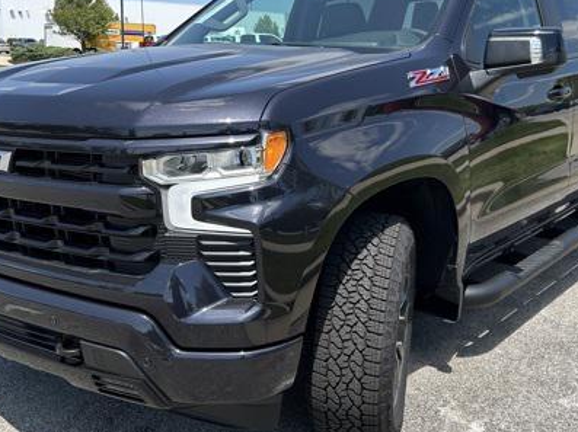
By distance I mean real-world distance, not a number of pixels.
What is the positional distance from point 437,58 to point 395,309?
1.02 meters

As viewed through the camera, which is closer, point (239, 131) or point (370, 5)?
point (239, 131)

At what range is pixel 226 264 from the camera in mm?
2034

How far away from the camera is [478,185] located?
2.89 m

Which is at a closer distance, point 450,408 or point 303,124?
point 303,124

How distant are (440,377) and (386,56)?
1.49 metres

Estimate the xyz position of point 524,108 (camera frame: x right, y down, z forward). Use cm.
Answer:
(109, -50, 322)

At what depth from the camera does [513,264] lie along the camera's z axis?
3.68 meters

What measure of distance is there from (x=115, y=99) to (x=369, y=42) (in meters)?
1.34

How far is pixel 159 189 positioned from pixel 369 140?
717 millimetres

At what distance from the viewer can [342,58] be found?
2.64 metres

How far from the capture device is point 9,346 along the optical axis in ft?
8.00

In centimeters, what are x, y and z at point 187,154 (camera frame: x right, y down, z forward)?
(-29, -17, 201)

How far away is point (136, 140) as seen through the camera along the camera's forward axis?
203cm

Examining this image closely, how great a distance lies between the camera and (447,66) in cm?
277

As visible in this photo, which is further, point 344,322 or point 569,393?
point 569,393

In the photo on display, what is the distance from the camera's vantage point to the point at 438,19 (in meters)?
2.96

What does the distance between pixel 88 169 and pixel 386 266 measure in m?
1.01

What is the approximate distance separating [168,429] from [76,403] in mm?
447

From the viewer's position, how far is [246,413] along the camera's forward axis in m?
2.23

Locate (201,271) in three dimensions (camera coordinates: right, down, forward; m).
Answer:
(-0.25, 0.16, 2.04)
